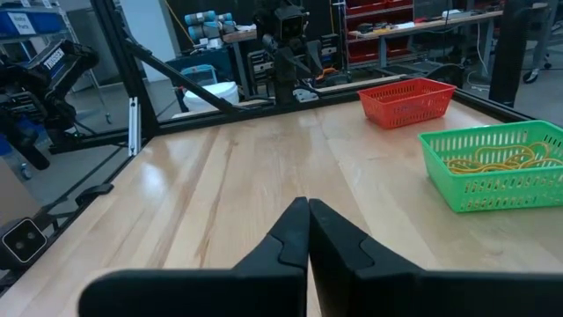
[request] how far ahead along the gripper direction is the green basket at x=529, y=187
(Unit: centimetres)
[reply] 16.1 cm
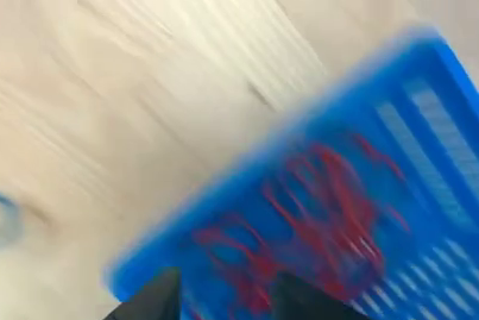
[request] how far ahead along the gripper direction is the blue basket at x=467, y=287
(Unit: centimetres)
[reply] 5.1 cm
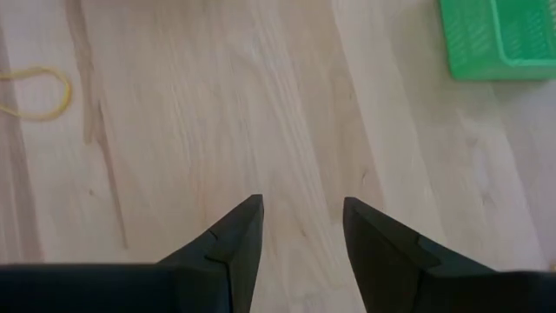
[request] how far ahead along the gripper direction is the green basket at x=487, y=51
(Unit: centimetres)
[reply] 12.6 cm
